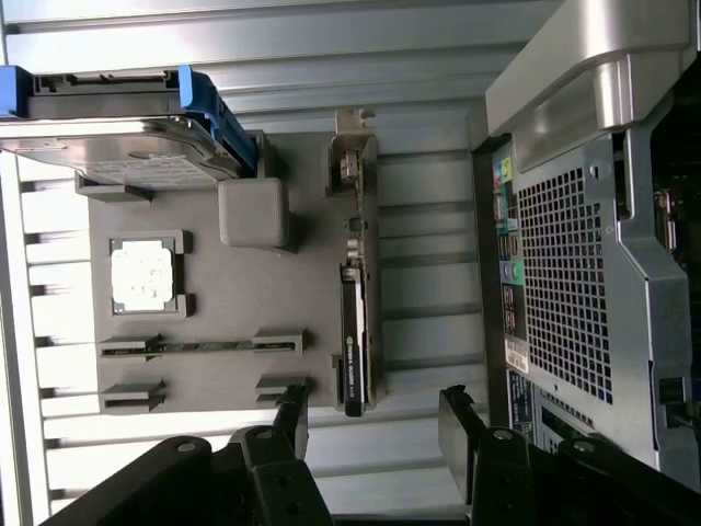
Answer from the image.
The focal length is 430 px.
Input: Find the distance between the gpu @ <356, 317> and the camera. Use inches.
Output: 9.9
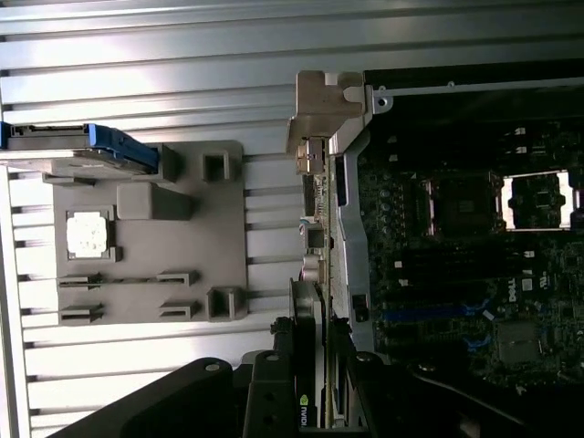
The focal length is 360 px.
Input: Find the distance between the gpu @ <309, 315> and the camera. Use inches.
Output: 5.8
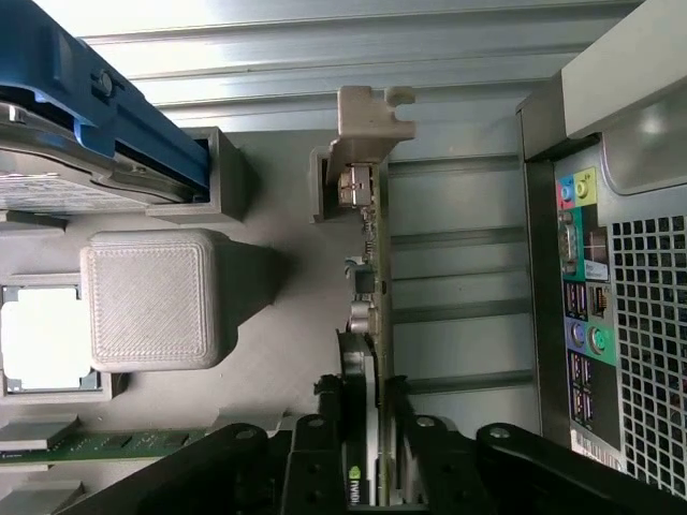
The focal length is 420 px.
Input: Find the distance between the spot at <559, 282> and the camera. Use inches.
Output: 8.4
